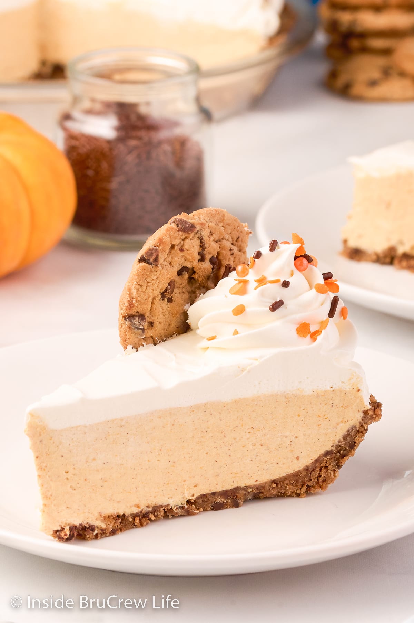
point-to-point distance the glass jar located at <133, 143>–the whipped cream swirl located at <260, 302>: 18 cm
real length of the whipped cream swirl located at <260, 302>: 4 cm
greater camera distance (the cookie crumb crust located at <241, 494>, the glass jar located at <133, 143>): The glass jar
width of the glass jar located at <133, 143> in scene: 6 cm
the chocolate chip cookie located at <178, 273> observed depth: 38 cm
